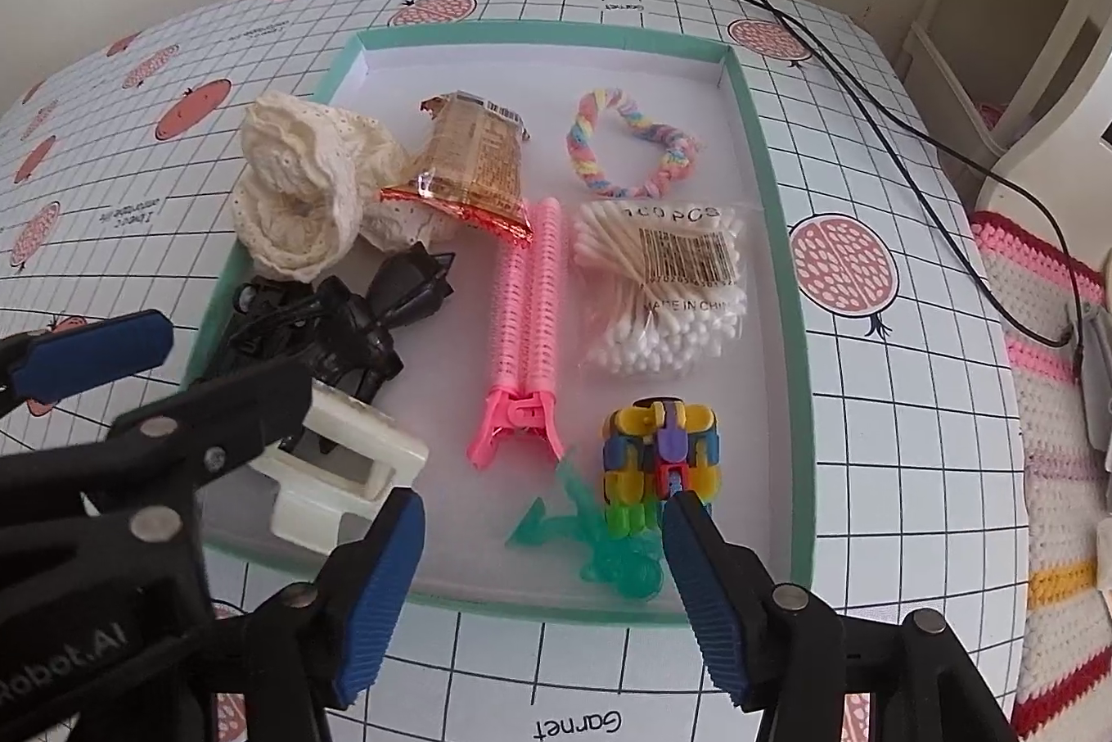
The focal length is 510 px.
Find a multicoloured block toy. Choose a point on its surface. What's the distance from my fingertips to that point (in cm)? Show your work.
Where the fingertips would meet: at (542, 504), depth ≈ 12.9 cm
Multicoloured block toy: at (659, 444), depth ≈ 13.8 cm
Forward = object depth − fingertip depth = 13.8 − 12.9 = 0.9 cm
Right of the fingertips ≈ 3.3 cm
Down from the fingertips ≈ -1.4 cm
Distance = √(forward² + right² + down²) = √(0.9² + 3.3² + (-1.4)²) = 3.7 cm
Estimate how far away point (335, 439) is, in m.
0.14
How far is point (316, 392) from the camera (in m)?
0.13
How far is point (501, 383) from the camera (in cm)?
16.0
